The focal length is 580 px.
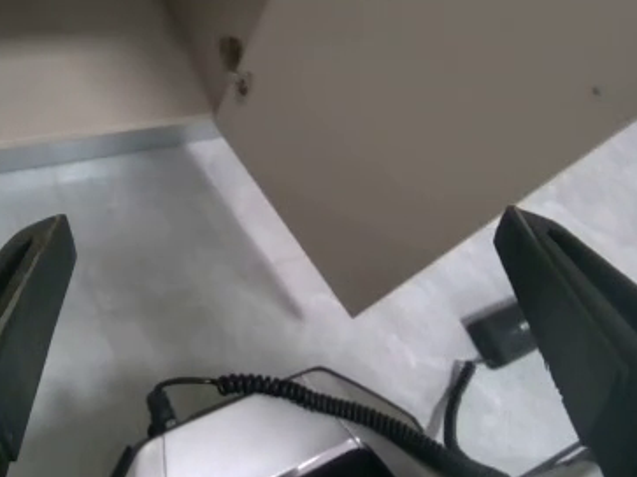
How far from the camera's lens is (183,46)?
0.915 meters

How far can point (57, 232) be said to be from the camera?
144 mm

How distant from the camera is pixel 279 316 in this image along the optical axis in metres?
0.950

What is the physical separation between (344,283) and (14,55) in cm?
56.5

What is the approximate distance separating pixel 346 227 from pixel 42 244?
0.621 meters

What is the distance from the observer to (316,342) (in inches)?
37.75

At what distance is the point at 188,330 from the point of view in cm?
86.4

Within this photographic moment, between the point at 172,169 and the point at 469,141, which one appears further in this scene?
the point at 172,169

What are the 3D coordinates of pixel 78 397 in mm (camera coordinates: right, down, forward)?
(-330, 217, 741)

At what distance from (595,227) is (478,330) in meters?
0.553

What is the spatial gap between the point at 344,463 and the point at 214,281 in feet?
1.376

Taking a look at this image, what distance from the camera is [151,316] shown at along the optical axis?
0.847m

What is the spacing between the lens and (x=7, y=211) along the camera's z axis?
0.814 meters

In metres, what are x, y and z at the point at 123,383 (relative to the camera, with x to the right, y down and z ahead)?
(-0.278, 0.206, 0.781)

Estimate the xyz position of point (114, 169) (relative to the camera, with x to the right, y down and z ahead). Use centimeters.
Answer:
(-34.6, -11.8, 93.8)

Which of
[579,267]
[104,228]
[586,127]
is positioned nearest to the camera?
[579,267]

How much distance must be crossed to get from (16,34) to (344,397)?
676 mm

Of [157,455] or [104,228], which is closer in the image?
[157,455]

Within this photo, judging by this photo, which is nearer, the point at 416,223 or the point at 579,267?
the point at 579,267

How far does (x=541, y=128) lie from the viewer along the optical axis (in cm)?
52.4

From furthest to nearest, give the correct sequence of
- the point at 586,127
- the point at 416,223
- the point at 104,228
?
the point at 104,228
the point at 416,223
the point at 586,127

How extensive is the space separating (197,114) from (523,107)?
51.0cm

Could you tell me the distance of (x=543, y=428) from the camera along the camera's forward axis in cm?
110.5
